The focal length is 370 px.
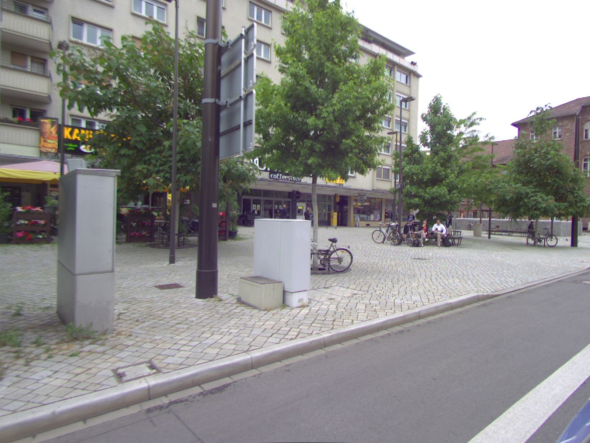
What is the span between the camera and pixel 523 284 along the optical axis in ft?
27.9

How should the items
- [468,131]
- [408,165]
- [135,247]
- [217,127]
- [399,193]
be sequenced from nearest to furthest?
[217,127], [135,247], [399,193], [408,165], [468,131]

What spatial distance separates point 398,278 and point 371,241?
11.0 m

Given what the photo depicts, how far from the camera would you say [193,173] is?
12.2 meters

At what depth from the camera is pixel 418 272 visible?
9565 millimetres

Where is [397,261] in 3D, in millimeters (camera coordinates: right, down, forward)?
(3438, 1274, 12168)

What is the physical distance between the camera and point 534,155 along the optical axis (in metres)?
20.2

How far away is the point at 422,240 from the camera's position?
59.4 ft

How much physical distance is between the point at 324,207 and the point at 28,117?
1005 inches

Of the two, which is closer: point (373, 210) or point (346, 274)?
point (346, 274)

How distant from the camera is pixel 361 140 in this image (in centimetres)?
891

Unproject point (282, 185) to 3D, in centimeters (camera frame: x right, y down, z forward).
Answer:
(-100, -287, 3063)

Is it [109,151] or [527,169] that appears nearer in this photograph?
[109,151]

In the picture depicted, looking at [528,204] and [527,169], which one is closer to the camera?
[528,204]

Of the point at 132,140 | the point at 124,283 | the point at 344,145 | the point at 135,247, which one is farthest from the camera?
the point at 135,247

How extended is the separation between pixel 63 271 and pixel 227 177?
19.6 ft

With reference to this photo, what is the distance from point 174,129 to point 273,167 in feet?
10.1

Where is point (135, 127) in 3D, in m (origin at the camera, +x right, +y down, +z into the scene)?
(-4.87, -2.78, 11.39)

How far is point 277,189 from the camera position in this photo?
31.3 m

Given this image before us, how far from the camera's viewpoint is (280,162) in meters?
9.66

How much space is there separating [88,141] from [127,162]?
1353mm

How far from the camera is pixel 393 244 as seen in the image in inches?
696

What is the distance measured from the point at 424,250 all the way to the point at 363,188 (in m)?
22.9
